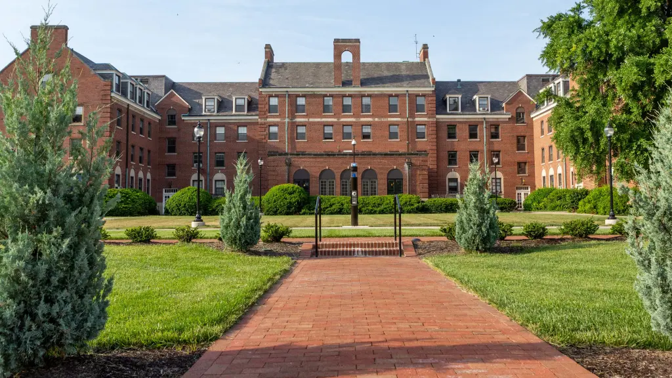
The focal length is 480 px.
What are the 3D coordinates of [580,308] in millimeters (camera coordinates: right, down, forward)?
(3182, 1559, 6293)

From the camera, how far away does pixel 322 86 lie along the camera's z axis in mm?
44469

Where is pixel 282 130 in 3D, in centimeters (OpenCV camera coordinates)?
(-494, -536, 4462)

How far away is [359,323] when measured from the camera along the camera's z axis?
229 inches

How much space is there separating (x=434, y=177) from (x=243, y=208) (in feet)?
116

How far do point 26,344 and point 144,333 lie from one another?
1500 millimetres

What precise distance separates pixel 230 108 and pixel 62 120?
46045mm

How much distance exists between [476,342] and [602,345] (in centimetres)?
127

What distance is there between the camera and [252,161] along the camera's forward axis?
157ft

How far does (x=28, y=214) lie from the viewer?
4.04 m

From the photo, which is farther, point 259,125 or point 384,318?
point 259,125

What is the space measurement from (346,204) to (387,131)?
13311 millimetres

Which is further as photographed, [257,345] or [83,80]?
[83,80]

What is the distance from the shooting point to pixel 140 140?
43.6 meters

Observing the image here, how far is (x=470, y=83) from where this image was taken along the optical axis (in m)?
50.9

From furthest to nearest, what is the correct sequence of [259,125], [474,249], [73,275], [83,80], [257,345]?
[259,125]
[83,80]
[474,249]
[257,345]
[73,275]

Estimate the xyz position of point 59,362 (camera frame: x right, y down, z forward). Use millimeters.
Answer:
(-2459, 1543, 4297)

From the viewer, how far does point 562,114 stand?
25.0m

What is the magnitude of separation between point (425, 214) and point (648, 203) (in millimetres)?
26756

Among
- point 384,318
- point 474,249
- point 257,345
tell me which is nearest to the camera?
point 257,345

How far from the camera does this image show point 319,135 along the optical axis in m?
44.8

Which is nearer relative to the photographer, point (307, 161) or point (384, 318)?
point (384, 318)

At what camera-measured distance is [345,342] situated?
502 cm
